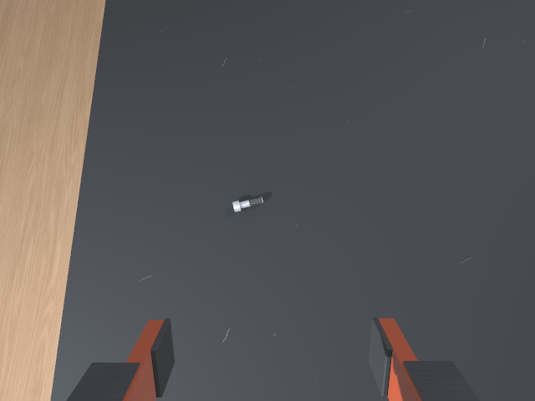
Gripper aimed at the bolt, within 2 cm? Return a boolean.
false
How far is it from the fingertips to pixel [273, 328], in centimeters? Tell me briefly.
It measures 23.8 cm.
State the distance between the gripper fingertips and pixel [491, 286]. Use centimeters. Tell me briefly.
My estimate: 33.0 cm.
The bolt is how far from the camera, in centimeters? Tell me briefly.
Looks like 40.9 cm.
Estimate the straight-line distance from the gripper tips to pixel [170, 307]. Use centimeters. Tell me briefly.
Something like 26.7 cm.
